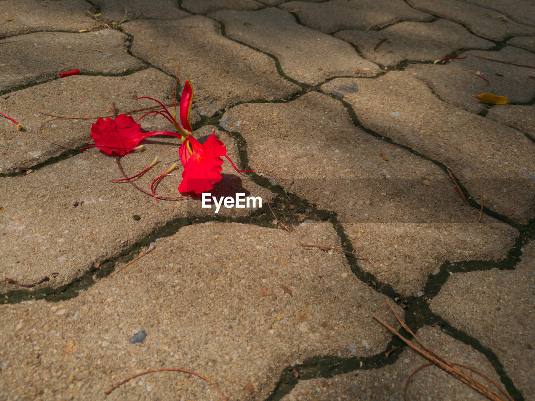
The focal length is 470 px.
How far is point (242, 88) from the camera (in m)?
0.346
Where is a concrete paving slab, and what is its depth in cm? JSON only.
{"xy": [368, 189], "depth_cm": 27.5}
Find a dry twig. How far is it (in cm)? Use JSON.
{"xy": [165, 370], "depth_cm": 20.3}
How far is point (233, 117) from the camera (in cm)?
32.0
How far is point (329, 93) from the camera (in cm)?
34.6
